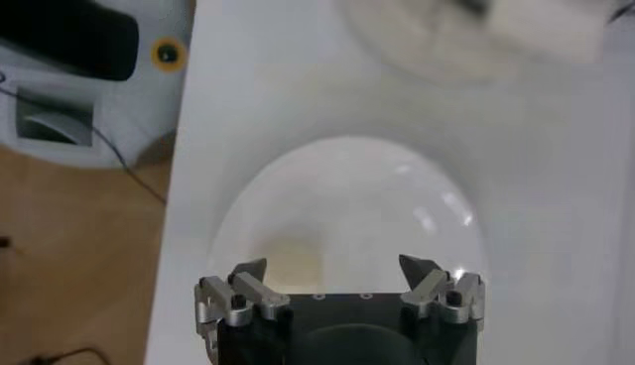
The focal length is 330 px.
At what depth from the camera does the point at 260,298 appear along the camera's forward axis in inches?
6.08

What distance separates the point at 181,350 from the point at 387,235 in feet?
0.853

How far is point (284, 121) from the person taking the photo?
0.370 m

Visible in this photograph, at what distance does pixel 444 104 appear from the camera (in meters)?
0.399

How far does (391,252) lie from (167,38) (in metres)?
0.781

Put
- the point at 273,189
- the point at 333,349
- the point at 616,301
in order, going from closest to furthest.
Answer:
1. the point at 333,349
2. the point at 273,189
3. the point at 616,301

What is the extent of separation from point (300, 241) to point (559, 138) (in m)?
0.361

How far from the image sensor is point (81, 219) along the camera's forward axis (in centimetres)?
102.8

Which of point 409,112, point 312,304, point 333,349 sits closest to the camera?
point 333,349

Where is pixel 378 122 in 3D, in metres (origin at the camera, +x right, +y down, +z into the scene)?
(0.069, -0.078, 0.386)

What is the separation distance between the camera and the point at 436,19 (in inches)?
15.63

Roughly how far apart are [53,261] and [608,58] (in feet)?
4.641

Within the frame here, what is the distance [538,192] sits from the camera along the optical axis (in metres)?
0.417

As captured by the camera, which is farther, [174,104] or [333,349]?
[174,104]

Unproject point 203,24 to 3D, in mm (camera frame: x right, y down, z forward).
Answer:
(-129, -182, 360)

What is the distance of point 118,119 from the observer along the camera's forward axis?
2.681ft

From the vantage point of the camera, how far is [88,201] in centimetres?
103.1

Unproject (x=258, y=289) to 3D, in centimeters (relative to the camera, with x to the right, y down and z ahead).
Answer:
(-3.1, 5.0, 16.3)

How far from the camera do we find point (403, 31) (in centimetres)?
39.0

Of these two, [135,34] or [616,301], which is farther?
[135,34]

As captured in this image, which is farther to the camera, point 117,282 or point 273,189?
point 117,282

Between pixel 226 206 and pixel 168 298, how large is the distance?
0.115m

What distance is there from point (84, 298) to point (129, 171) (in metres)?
0.426
